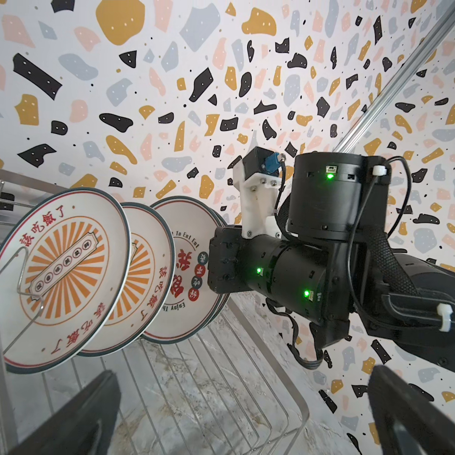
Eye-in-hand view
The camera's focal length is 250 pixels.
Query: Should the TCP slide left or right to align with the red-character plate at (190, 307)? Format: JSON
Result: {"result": "left"}
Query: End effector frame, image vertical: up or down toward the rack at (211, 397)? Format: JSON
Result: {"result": "down"}
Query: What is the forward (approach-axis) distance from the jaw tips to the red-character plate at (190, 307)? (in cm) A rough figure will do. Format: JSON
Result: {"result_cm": 22}
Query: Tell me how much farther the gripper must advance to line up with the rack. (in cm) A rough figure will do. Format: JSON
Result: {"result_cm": 20}
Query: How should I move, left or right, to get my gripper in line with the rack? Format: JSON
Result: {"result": "left"}
